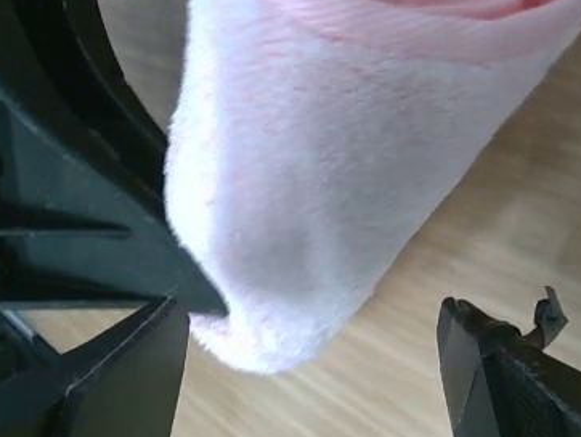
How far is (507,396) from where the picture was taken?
0.097 metres

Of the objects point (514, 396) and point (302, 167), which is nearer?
point (514, 396)

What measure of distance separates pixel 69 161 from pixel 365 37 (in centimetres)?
10.1

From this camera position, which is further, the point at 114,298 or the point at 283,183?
the point at 114,298

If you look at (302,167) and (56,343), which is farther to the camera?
(56,343)

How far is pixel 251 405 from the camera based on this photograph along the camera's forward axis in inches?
11.10

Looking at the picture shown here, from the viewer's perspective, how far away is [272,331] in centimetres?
17.6

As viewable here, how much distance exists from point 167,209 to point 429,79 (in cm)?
8.3

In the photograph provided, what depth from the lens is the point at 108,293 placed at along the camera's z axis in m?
0.193

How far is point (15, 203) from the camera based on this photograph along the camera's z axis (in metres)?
0.192

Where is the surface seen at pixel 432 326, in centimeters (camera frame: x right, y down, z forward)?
(4.3, 3.3, 18.8)

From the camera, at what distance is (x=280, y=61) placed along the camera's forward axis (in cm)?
11.7

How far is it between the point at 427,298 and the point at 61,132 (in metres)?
0.115

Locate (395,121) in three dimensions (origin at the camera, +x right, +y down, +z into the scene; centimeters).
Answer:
(2.0, -1.8, 12.0)

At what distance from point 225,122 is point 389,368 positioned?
0.373 ft

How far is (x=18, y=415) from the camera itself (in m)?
0.078

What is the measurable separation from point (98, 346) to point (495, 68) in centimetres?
8.8

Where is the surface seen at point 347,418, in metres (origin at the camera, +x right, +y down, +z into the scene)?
(0.022, 0.075, 0.233)

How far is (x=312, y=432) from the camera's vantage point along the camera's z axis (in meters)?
0.254

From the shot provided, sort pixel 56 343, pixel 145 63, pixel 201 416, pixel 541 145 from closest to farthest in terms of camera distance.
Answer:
pixel 541 145
pixel 145 63
pixel 201 416
pixel 56 343

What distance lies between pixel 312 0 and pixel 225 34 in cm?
1.9

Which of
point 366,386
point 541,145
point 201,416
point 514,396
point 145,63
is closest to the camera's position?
point 514,396

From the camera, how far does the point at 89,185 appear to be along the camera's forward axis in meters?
0.182
